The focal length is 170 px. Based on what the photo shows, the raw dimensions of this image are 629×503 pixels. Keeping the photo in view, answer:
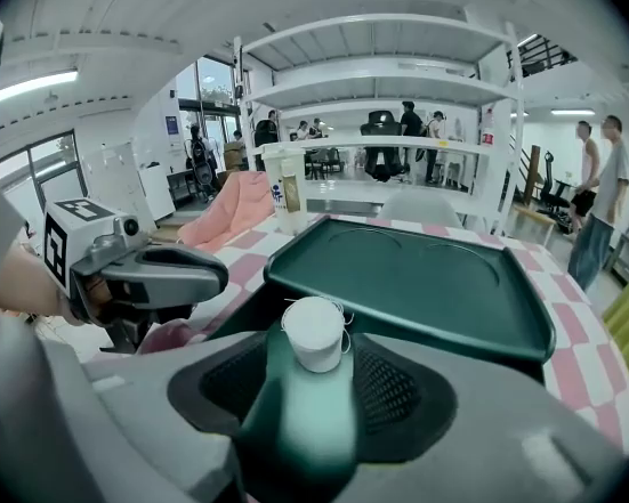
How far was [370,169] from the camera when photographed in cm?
203.8

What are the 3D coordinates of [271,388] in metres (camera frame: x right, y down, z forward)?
(-0.037, 0.120, 0.125)

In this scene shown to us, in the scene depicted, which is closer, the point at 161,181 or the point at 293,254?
the point at 293,254

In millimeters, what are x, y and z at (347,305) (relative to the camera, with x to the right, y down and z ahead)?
(24, 39, 122)

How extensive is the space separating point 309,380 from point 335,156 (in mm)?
4715

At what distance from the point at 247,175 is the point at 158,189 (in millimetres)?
2861

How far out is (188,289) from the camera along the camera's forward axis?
117 millimetres

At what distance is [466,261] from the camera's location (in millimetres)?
147

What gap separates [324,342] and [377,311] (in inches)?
1.66

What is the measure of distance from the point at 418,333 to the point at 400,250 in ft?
0.32

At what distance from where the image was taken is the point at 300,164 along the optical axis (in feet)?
1.04

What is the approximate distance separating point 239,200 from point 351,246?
1388 millimetres

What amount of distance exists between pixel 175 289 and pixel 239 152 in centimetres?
491.8

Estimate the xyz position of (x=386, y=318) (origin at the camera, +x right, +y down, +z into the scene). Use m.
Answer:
(0.050, 0.046, 0.110)

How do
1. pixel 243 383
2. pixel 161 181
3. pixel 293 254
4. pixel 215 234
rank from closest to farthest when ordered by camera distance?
pixel 243 383
pixel 293 254
pixel 215 234
pixel 161 181

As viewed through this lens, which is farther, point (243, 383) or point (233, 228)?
point (233, 228)

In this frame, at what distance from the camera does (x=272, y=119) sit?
192.4 centimetres

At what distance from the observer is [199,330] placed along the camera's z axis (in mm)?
180

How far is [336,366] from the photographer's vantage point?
14.0 centimetres

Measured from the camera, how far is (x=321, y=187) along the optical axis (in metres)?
1.46

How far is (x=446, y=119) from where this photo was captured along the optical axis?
109.86 inches

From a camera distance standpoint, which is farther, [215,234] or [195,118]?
[195,118]

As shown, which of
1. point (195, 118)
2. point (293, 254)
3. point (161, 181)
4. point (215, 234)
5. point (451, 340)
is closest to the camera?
point (451, 340)
